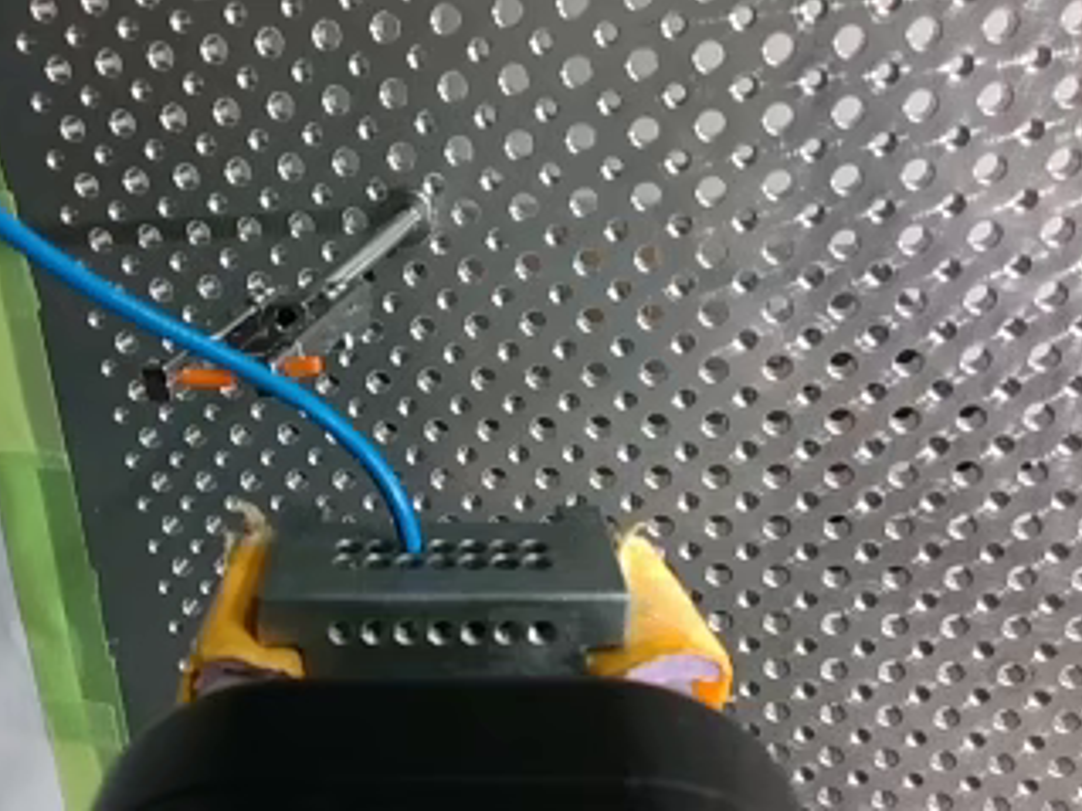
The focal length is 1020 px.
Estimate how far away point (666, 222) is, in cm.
33.3
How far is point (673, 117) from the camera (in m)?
0.32
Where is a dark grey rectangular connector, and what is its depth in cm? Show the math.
Location: (493, 605)
Opposite edges: (262, 596), (625, 592)
Apparent span = √((625 − 262)² + (596 − 592)²) = 363 px
True span ≈ 3.9 cm
Depth = focal length × true span / apparent span = 1020 × 3.9 / 363 = 11.0 cm
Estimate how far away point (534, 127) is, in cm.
33.1
